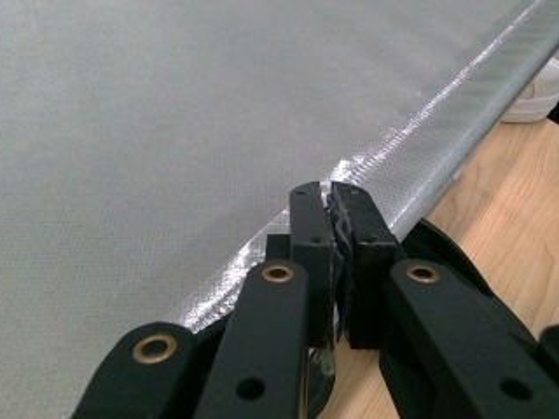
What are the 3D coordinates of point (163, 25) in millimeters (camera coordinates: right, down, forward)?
(-52, -83, 172)

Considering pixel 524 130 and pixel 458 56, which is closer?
pixel 458 56

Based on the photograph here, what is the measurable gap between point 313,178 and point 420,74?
3.33 inches

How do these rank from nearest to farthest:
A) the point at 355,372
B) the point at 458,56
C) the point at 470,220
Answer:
1. the point at 458,56
2. the point at 355,372
3. the point at 470,220

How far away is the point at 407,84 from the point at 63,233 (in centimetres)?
14.7

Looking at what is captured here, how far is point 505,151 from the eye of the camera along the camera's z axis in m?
0.43

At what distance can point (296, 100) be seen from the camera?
155mm

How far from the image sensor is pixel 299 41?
0.584 feet

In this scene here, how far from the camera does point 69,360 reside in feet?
0.30

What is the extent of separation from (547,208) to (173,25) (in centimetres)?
40.3

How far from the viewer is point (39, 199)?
11.7 cm

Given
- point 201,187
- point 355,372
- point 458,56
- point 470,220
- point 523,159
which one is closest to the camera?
point 201,187

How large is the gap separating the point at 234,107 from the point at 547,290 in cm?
33.9

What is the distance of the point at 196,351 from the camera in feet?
0.20

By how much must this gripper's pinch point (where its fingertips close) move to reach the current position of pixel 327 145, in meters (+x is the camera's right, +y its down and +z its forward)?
(0.006, -0.026, 0.031)

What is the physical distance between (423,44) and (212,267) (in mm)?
155

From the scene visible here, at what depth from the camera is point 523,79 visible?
0.17 meters

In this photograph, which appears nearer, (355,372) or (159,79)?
(159,79)

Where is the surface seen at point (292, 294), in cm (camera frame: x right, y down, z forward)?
(0.2, 1.5, 6.9)

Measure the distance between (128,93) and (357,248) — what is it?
0.373 feet

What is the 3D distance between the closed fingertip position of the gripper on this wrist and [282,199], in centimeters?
2.0

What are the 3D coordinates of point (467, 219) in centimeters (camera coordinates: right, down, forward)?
(18.6, 0.9, 37.1)

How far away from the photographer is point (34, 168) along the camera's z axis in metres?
0.12

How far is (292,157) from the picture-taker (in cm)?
13.7

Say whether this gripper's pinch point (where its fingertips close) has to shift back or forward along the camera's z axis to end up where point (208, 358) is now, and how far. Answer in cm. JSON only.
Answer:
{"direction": "back", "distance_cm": 4.6}

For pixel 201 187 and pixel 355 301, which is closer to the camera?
pixel 355 301

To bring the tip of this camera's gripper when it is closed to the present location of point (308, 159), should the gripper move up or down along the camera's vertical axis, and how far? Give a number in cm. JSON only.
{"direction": "up", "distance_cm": 2.0}
